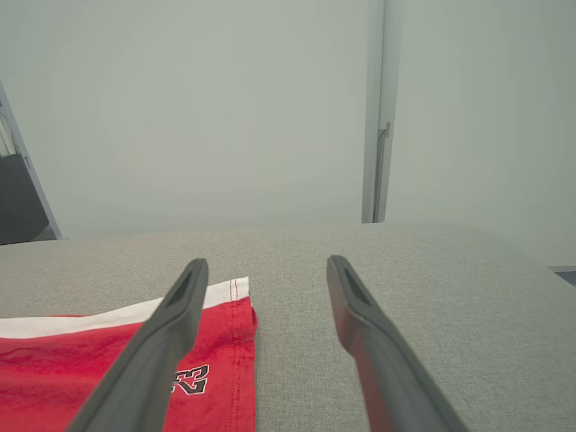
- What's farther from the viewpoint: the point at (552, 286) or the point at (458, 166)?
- the point at (458, 166)
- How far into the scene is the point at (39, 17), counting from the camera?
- 68.5 cm
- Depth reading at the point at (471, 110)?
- 75.7 cm
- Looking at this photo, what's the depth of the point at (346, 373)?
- 24.0 cm
